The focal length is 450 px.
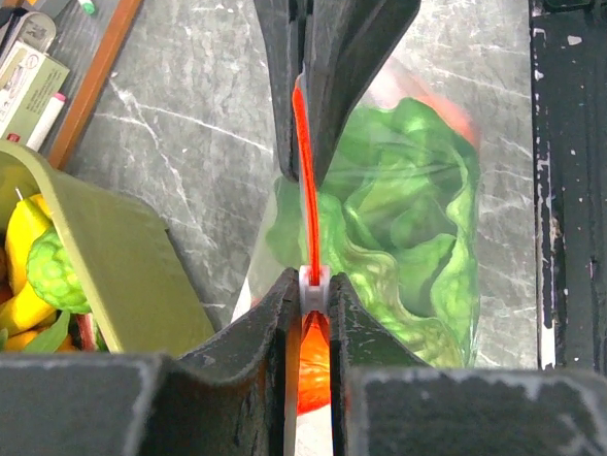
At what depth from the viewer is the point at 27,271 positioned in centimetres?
33.9

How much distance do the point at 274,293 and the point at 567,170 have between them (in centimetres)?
34.3

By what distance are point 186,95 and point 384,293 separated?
40.2cm

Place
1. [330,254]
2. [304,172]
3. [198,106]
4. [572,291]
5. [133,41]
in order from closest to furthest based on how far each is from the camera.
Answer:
[304,172]
[330,254]
[572,291]
[198,106]
[133,41]

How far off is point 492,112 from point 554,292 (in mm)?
166

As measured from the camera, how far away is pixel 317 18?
11.7cm

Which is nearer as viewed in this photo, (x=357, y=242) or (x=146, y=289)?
(x=357, y=242)

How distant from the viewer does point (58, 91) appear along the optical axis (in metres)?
0.522

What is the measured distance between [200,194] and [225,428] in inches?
17.40

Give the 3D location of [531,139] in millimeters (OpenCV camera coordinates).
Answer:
(200, -77, 374)

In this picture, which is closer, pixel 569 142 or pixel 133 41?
pixel 569 142

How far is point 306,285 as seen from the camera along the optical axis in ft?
0.426

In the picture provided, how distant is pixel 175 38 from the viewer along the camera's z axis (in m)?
0.510

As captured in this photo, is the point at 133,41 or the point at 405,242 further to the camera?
the point at 133,41

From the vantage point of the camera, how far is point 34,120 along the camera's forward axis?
1.687 feet

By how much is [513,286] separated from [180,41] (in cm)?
43.2

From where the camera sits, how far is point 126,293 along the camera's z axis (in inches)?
12.90

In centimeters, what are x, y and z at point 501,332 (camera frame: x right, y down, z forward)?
(16.8, 8.9, 36.4)

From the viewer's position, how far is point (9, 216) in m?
0.434

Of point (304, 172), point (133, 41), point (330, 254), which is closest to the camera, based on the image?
point (304, 172)

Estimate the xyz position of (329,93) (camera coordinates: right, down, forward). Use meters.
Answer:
(0.008, -0.038, 0.126)

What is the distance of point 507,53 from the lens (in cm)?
38.9

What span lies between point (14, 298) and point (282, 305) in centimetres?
39.8
